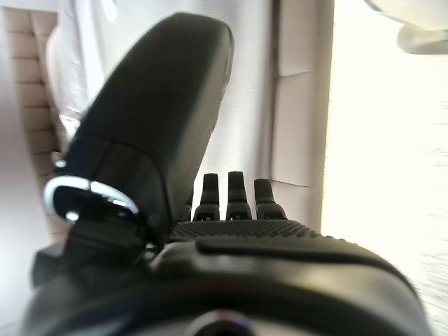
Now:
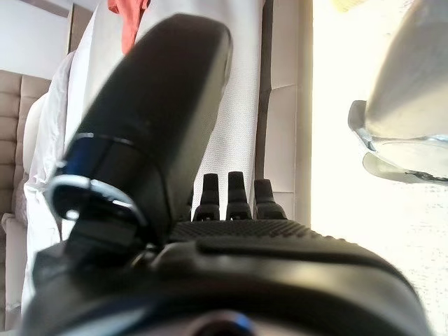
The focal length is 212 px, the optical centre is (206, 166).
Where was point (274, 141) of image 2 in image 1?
[293, 12]
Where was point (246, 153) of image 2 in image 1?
[261, 28]
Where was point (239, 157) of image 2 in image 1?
[252, 33]
